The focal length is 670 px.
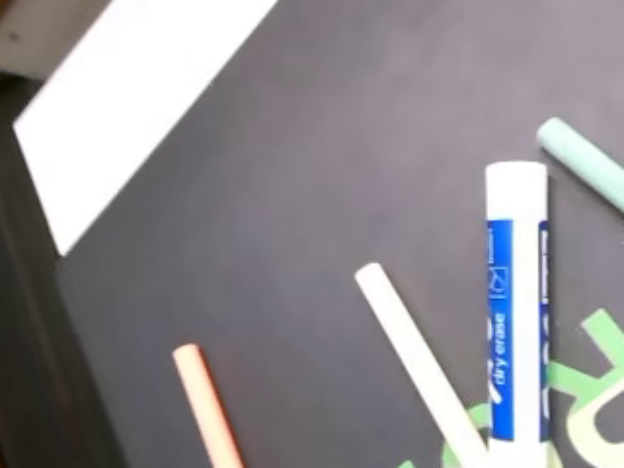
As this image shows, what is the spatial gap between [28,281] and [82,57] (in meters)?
1.152

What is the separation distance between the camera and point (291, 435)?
261 mm

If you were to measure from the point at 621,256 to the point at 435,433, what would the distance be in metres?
0.084

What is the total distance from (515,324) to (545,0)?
10.6 cm

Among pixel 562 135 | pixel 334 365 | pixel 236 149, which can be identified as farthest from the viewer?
pixel 236 149

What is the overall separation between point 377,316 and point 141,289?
12.4 centimetres

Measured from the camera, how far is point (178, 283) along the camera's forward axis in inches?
11.93

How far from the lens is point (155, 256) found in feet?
1.030

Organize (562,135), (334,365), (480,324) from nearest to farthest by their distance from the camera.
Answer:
(562,135) < (480,324) < (334,365)

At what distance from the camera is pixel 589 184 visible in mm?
193

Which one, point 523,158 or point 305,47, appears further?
point 305,47

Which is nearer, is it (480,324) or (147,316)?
(480,324)

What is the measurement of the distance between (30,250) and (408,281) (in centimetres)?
131.7

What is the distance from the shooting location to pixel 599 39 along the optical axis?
0.199 metres

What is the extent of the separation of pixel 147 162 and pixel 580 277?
20.4 cm

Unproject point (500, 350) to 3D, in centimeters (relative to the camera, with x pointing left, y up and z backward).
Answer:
(-5.5, -3.4, -19.5)

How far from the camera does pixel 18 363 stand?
4.629ft

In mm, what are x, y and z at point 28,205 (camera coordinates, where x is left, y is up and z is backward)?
(561, 59, -1433)

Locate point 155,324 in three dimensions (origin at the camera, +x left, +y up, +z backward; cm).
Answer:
(6.8, -3.9, -31.0)

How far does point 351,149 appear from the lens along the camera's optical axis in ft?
0.832

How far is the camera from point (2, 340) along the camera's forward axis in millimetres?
1449

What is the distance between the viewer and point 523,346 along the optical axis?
0.192 m

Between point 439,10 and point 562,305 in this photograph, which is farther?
point 439,10
